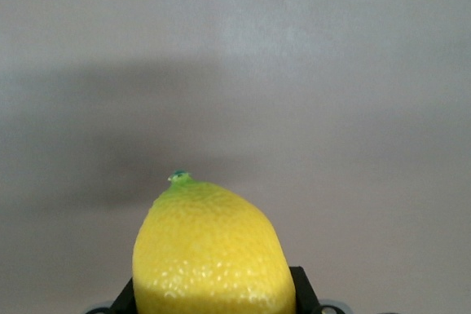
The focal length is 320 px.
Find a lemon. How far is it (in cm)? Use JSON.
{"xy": [213, 289], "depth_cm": 10.1}
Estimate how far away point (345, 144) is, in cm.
36.2
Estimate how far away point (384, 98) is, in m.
0.350
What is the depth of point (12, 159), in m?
0.329
